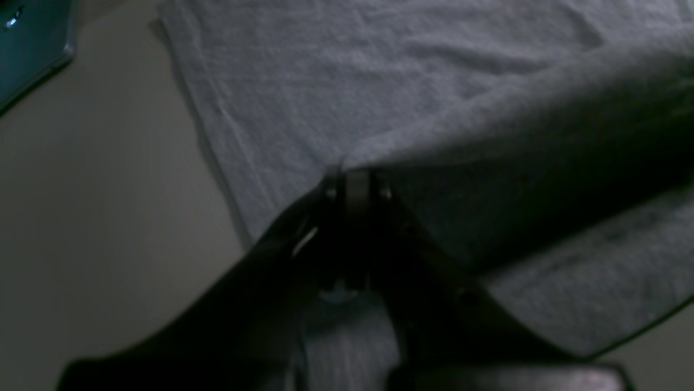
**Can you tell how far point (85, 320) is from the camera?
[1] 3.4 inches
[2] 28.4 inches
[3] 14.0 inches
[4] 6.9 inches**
4

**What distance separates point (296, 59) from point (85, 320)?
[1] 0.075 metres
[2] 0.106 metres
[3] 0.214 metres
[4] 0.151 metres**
3

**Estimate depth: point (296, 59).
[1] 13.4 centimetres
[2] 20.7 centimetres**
2

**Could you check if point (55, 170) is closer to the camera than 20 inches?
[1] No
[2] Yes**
2

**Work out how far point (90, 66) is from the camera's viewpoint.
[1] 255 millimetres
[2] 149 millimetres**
1

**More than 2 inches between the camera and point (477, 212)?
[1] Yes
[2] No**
1

